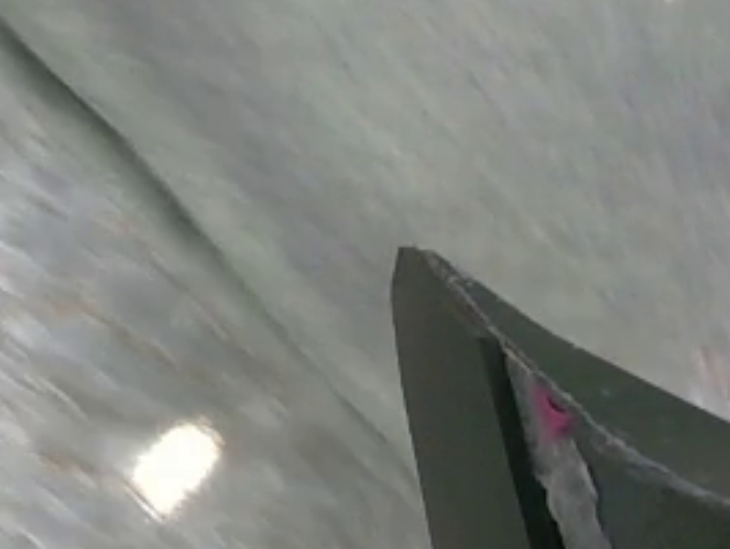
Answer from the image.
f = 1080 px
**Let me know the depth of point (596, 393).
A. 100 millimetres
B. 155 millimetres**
A. 100 millimetres

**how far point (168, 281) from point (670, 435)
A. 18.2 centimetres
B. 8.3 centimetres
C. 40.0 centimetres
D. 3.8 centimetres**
A. 18.2 centimetres

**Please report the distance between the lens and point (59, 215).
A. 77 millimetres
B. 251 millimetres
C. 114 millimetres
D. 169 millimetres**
B. 251 millimetres

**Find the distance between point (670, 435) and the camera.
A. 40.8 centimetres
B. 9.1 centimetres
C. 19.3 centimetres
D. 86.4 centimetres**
B. 9.1 centimetres

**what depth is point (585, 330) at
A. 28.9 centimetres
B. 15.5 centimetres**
A. 28.9 centimetres

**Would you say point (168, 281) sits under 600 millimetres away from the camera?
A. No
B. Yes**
B. Yes

